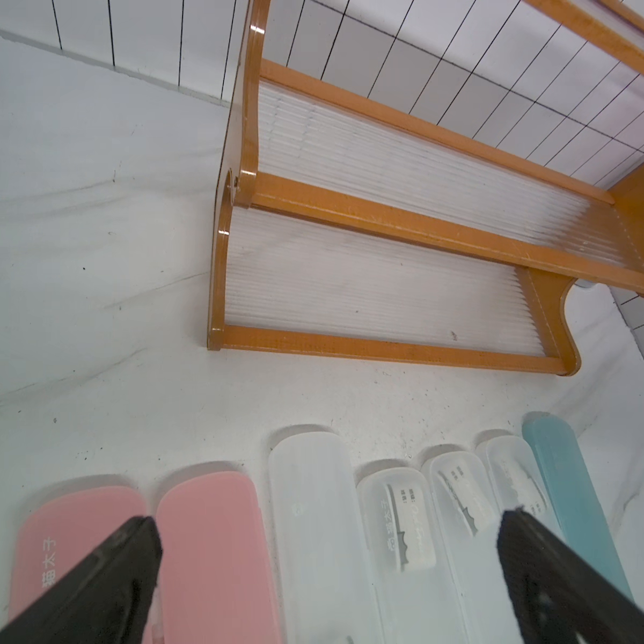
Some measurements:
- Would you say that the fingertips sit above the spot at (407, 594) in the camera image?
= Yes
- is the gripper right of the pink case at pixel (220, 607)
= Yes
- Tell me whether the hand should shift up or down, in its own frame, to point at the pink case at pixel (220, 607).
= down
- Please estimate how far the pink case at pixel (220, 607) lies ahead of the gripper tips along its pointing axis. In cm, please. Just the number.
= 8.0
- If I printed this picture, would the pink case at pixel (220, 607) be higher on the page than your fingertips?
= No
